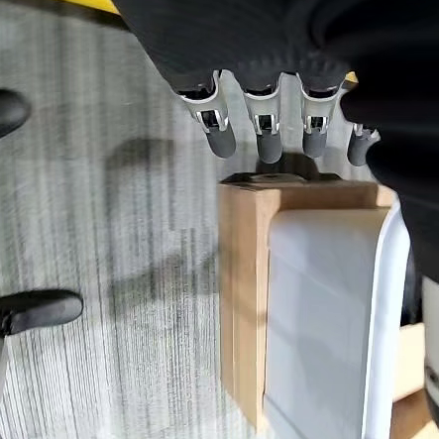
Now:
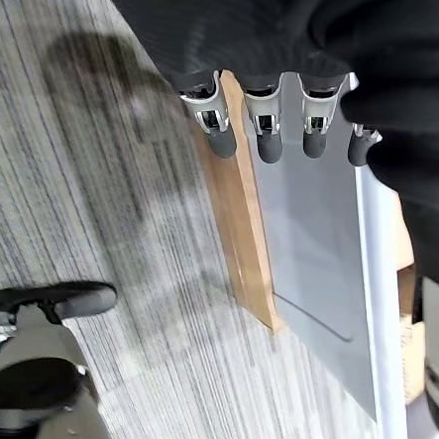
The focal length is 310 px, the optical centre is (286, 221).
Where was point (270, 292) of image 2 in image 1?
[260, 392]
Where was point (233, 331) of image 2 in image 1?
[213, 414]
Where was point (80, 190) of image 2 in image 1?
[108, 267]
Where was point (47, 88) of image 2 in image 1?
[105, 179]
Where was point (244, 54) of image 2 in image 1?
on the gripper
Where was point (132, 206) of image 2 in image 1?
[149, 285]
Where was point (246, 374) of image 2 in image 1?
out of view
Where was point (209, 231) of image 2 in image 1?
[212, 313]
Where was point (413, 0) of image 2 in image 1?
on the gripper
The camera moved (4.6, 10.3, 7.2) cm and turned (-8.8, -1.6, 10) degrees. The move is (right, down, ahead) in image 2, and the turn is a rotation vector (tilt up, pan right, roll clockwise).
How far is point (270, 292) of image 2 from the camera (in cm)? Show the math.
In image 1: (260, 392)
Lens distortion: small
Corrected for the turn = (260, 392) rotated by (8.8, 1.6, -10) degrees = (294, 335)
Shift in y = 335 − 292 = 43 px
Pixels from centre = 335 − 221 = 114 px
Depth = (focal length × move down − pixels from centre × move ahead) ÷ shift = (310 × 10.3 − 114 × 7.2) ÷ 43 = (3193 − 820.8) ÷ 43 = 2372.2 ÷ 43 = 55.2 cm
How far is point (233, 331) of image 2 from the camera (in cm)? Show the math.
In image 1: (213, 414)
Lens distortion: small
Corrected for the turn = (213, 414) rotated by (8.8, 1.6, -10) degrees = (255, 361)
Shift in y = 361 − 331 = 30 px
Pixels from centre = 361 − 221 = 140 px
Depth = (focal length × move down − pixels from centre × move ahead) ÷ shift = (310 × 10.3 − 140 × 7.2) ÷ 30 = (3193 − 1008) ÷ 30 = 2185 ÷ 30 = 72.8 cm
